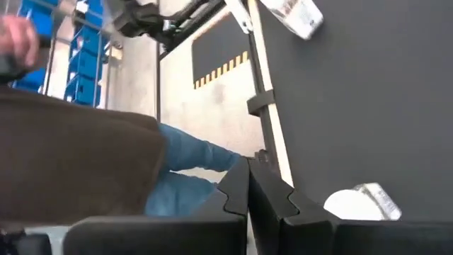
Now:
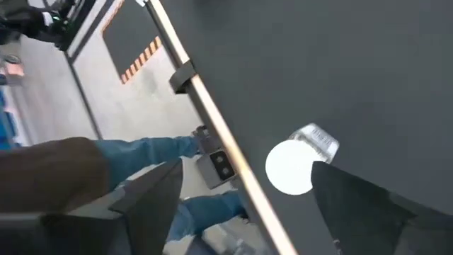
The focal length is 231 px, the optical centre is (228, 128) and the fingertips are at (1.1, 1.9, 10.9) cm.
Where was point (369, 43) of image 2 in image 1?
out of view
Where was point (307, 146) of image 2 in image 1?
[371, 202]
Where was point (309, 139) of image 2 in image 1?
[373, 197]
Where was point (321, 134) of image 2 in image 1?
[385, 196]
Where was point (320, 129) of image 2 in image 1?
[384, 192]
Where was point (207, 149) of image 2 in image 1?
[263, 171]
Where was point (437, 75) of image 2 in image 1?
out of view
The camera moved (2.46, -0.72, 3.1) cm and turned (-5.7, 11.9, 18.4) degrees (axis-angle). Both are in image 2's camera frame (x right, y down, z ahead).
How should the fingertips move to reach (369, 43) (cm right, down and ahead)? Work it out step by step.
Same point in image 1: out of view, so can't triangulate
Estimated depth ≈ 24.1 cm
Right of the camera ≈ 14.9 cm
Down from the camera ≈ -9.0 cm
Offset = (right, down, depth) - fingertips = (14.9, -9.0, 24.1) - (1.1, 1.9, 10.9) = (13.8, -10.9, 13.2) cm
Is that point where the fingertips would close? no
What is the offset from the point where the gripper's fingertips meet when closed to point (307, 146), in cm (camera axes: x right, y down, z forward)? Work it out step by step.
Same point in image 1: (371, 202)
Lens distortion: small, but there's too little parallax to triangulate reliably
Estimated depth ≈ 18.9 cm
Right of the camera = (x - centre x) × depth / focal length = (307 - 228) × 18.9 / 231 = 6.5 cm
Down from the camera = (y - centre y) × depth / focal length = (146 - 128) × 18.9 / 231 = 1.5 cm
Offset = (right, down, depth) - fingertips = (6.5, 1.5, 18.9) - (1.1, 1.9, 10.9) = (5.4, -0.4, 8.0) cm
Is that point where the fingertips would close? no
